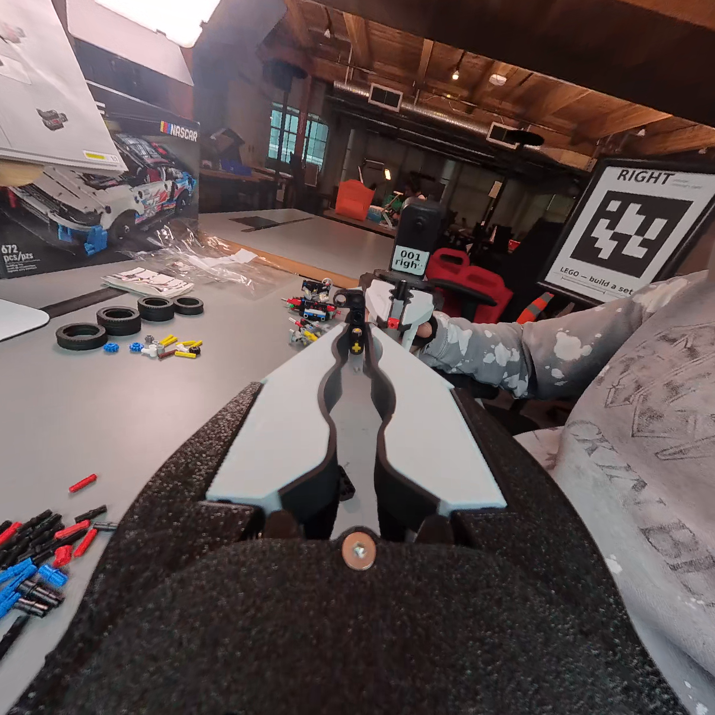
camera depth of the point at (x=180, y=124) - 58 cm.
the point at (x=167, y=465) or the point at (x=321, y=18) in front - The point at (x=167, y=465).
greater camera distance (the point at (x=598, y=69), the point at (x=689, y=229)) - The point at (x=598, y=69).
the point at (x=536, y=490)-the point at (x=690, y=92) closer to camera - The point at (x=536, y=490).
the point at (x=167, y=465) to the point at (x=180, y=124) dist - 75 cm.
